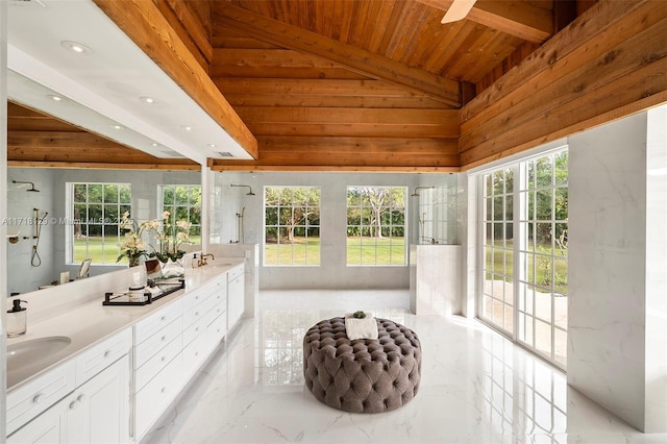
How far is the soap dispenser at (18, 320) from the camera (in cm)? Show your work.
Edges: (16, 298), (16, 337)
Real size ~ 20.3 cm
Size in the image = 337 - 298 = 39 px
Focal length ~ 320 px
Depth = focal length * real size / size in the image = 320 * 20.3 / 39 = 166.6 cm
